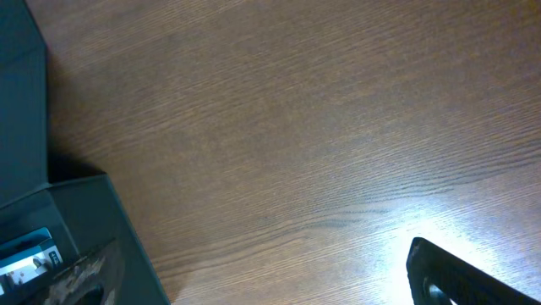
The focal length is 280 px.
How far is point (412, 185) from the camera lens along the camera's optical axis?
0.310m

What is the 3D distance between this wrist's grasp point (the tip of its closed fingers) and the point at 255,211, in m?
0.229

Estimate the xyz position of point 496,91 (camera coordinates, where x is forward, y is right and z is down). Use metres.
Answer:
(0.299, 0.252, -0.065)

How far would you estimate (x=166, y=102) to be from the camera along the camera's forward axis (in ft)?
1.042

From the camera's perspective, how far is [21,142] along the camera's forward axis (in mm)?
270

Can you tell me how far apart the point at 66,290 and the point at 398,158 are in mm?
313

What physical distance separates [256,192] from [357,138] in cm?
13.1

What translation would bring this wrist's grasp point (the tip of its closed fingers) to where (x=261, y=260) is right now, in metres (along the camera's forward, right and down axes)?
(0.230, -0.007, 0.094)

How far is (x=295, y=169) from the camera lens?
31.5cm

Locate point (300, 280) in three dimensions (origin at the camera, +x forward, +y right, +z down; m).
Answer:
(0.324, 0.039, 0.153)

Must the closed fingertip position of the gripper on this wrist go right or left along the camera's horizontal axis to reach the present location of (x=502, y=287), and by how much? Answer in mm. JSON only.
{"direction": "right", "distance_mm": 54}

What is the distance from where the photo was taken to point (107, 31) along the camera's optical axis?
1.034 ft

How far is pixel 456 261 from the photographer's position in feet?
0.245

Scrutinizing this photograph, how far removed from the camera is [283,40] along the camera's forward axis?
30.6 centimetres

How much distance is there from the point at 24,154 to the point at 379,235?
38.1 centimetres

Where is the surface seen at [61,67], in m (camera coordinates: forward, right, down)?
(0.321, -0.244, -0.099)

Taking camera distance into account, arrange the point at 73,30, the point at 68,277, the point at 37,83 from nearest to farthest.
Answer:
the point at 68,277 → the point at 37,83 → the point at 73,30

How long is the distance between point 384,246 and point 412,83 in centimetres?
18.8

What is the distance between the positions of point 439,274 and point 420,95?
0.274 m

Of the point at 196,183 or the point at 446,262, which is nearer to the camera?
the point at 446,262

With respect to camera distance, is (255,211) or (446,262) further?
(255,211)

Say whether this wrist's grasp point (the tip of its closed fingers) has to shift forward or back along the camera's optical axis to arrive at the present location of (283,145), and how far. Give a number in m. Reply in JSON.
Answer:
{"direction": "forward", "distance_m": 0.219}

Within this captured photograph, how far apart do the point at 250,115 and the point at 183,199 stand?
0.415ft

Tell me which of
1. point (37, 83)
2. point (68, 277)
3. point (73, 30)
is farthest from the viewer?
point (73, 30)

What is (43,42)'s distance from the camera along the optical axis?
0.319 m

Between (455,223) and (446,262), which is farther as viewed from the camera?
(455,223)

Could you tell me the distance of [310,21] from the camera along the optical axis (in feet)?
0.995
